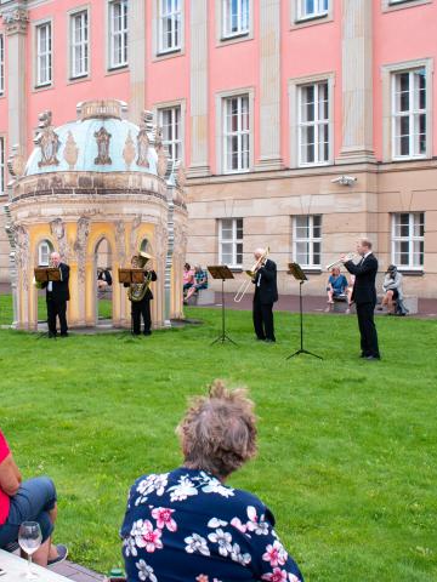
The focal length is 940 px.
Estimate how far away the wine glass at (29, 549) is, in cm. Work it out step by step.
Endpoints: (31, 521), (31, 581)
Real size ≈ 29.3 cm
Apparent size = 581 − 521 = 60 px
Depth = focal length × real size ÷ apparent size = 940 × 29.3 ÷ 60 = 459.0 cm
